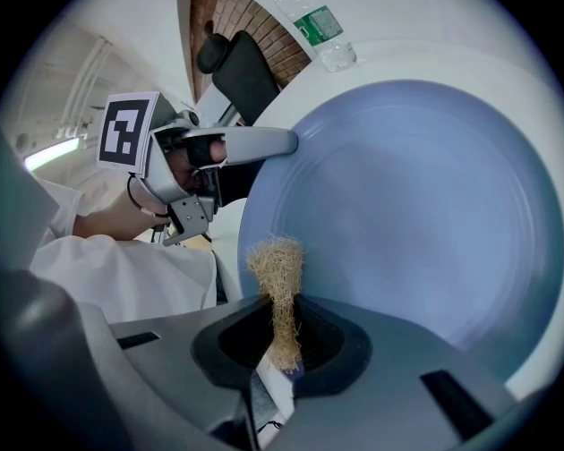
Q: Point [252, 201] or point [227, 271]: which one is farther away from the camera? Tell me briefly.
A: Comparing point [227, 271] and point [252, 201], the more distant object is point [227, 271].
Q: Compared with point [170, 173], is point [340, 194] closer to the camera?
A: no
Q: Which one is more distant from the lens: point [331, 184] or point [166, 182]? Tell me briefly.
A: Between point [331, 184] and point [166, 182], the object deeper in the scene is point [331, 184].
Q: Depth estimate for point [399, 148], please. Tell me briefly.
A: Point [399, 148] sits 3.2 in from the camera.
